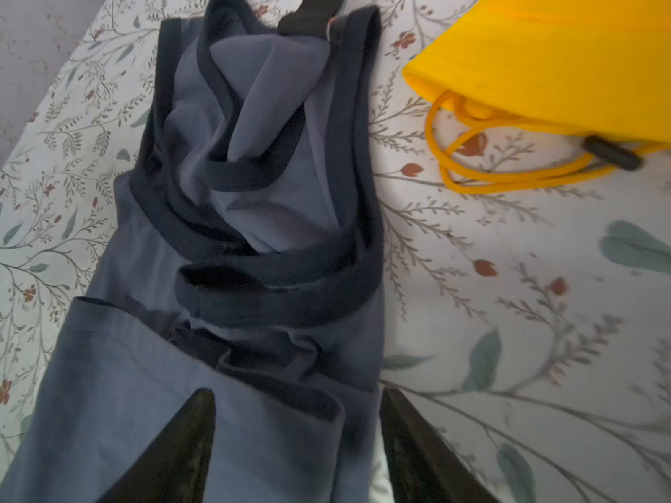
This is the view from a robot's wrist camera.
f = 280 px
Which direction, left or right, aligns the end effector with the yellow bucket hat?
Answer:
right
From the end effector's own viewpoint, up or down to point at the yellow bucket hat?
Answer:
up
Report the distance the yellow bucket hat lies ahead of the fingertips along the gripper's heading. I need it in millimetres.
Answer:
85 millimeters
